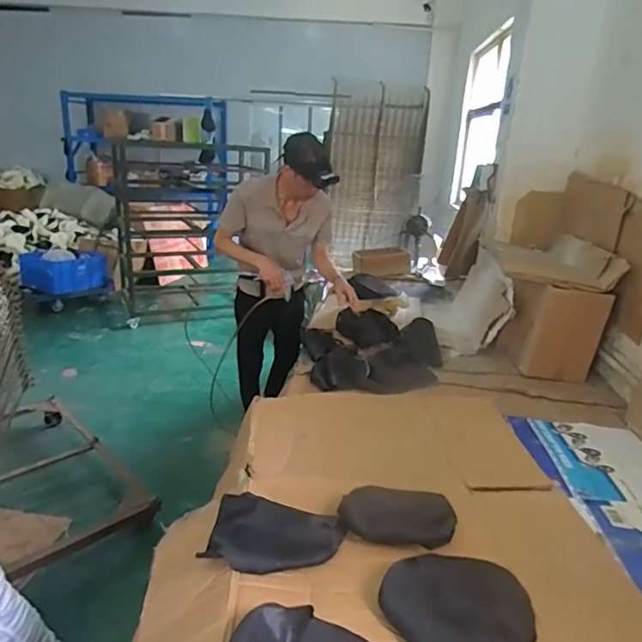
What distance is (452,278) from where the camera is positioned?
288.9 centimetres

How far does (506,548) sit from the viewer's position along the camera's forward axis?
3.619ft

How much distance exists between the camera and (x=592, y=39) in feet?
7.03

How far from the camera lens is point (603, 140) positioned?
2.24m

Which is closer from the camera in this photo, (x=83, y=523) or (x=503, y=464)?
(x=503, y=464)

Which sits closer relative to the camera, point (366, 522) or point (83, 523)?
point (366, 522)

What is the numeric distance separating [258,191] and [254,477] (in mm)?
1234

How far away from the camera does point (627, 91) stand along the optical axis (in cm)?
204.8

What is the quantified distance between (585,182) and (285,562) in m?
2.02

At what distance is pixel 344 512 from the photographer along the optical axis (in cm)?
114.3

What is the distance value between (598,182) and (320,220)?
44.67 inches

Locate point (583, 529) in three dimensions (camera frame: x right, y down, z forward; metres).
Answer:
(0.588, 0.466, 1.161)

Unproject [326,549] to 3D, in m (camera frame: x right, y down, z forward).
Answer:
(0.011, 0.466, 1.055)

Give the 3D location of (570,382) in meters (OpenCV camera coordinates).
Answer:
(0.913, 0.225, 1.898)

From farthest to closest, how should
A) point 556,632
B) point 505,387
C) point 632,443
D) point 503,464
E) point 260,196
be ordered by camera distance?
point 260,196, point 505,387, point 632,443, point 503,464, point 556,632

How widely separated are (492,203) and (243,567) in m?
2.22

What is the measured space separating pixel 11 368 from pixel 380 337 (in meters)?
1.31

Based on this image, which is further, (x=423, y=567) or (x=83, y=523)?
(x=83, y=523)

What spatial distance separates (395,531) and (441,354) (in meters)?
1.09

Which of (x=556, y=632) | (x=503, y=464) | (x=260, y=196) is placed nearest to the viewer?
(x=556, y=632)

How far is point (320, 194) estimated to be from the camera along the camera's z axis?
2.16m

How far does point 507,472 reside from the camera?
1329 mm

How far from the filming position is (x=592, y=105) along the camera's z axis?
7.307 ft
